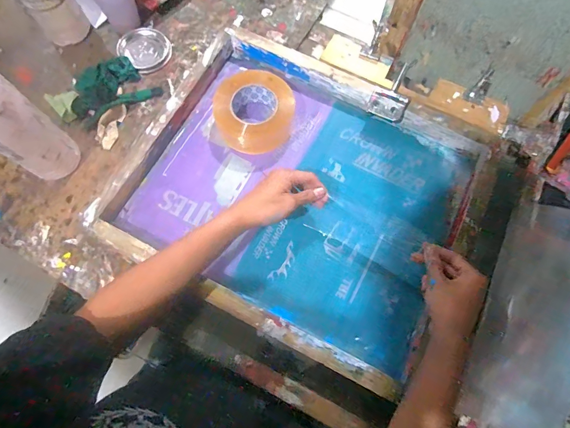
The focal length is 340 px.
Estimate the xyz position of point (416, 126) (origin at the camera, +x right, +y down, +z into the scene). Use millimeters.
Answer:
(231, -153, 602)

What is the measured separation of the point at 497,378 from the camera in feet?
1.555

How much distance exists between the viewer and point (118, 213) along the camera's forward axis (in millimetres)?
565

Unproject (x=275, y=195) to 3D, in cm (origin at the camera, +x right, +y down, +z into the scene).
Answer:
(-1.3, -2.5, 46.8)

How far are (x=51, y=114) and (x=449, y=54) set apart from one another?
0.772 meters

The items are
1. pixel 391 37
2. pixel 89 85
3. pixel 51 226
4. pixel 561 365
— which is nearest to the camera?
pixel 561 365

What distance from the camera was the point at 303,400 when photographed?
0.487m

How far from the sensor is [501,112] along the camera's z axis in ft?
1.930

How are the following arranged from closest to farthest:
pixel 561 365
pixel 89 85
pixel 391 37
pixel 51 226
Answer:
1. pixel 561 365
2. pixel 51 226
3. pixel 89 85
4. pixel 391 37

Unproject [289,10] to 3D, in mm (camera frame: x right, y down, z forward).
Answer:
(8, -414, 699)

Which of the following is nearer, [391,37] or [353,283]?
[353,283]

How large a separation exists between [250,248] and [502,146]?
0.442m

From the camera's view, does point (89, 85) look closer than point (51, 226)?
No

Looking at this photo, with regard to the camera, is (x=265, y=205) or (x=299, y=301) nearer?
(x=265, y=205)

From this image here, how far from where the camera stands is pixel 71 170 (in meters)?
0.574

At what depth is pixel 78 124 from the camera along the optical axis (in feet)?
2.002

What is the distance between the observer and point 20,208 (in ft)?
1.868

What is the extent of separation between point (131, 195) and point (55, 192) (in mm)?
130

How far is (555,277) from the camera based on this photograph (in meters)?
0.493

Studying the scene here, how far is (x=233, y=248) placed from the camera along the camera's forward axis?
1.802 feet

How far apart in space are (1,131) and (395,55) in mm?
707

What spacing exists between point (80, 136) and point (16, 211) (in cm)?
16.3

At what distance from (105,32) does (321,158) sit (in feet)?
1.646
